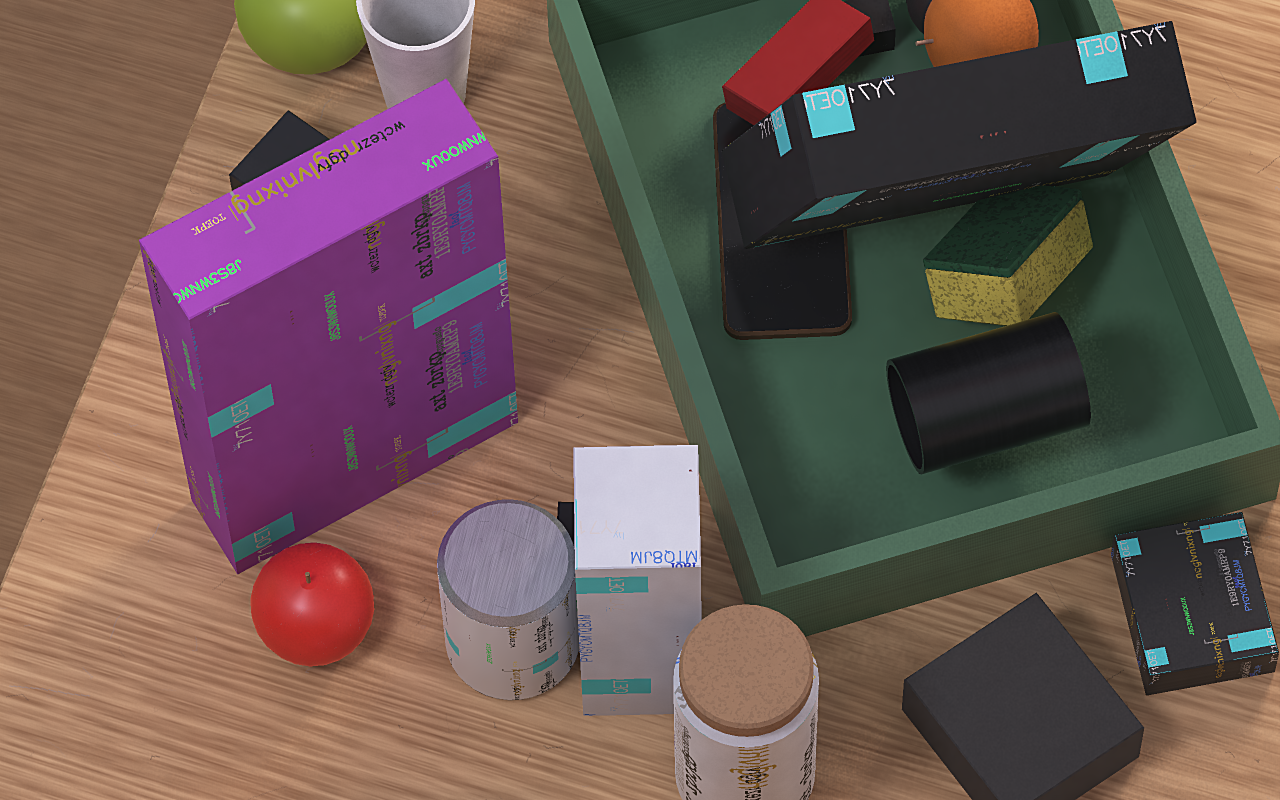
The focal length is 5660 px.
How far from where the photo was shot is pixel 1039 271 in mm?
3127

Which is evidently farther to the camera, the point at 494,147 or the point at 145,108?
the point at 145,108

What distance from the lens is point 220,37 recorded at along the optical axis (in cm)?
427.6

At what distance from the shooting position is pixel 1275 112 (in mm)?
3241

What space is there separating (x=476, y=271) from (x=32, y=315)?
4.124 ft

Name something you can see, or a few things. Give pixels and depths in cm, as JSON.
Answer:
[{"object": "box", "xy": [1194, 603], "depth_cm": 307.9}, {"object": "mug", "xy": [988, 393], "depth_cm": 306.1}]

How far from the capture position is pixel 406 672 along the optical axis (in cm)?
309.8

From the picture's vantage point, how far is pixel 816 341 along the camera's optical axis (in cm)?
317.9

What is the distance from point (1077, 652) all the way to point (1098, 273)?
25.4cm

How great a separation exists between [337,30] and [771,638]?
1.609 ft

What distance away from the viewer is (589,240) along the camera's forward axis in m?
3.211

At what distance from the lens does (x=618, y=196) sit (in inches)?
124.22

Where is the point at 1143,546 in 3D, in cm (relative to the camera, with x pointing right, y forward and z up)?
(27.5, 309.4, -8.0)

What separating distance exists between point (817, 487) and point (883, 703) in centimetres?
13.3

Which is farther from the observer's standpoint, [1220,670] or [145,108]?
[145,108]

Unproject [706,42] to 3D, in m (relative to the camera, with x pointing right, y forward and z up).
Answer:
(0.038, 3.262, 0.206)

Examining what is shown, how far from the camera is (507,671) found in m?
3.049

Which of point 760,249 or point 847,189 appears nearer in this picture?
point 847,189
